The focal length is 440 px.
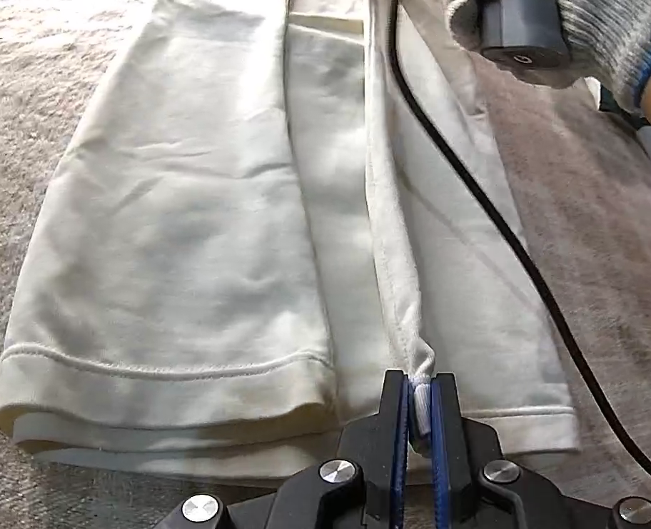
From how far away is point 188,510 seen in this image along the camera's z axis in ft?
0.23

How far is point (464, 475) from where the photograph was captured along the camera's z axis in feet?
0.26

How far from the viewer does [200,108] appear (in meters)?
0.18

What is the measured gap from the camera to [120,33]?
0.649 ft

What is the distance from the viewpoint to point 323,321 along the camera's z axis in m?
0.14

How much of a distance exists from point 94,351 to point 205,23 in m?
0.18

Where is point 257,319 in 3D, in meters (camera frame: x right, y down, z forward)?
(-0.021, 0.016, 0.133)

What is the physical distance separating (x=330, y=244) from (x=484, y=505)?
10.6 centimetres

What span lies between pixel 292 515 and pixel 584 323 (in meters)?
0.17

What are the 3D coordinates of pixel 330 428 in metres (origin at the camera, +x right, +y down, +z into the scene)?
(0.000, 0.046, 0.118)

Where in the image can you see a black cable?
[482, 198]

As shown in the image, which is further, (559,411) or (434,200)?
(434,200)

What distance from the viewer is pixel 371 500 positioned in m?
0.07

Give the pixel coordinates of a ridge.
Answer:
(390, 180)

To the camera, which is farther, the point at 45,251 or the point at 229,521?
the point at 45,251

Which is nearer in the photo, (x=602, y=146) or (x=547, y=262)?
(x=547, y=262)

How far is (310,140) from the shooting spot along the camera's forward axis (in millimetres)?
185

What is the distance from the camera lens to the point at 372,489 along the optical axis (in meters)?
0.08

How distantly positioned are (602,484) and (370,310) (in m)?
0.12
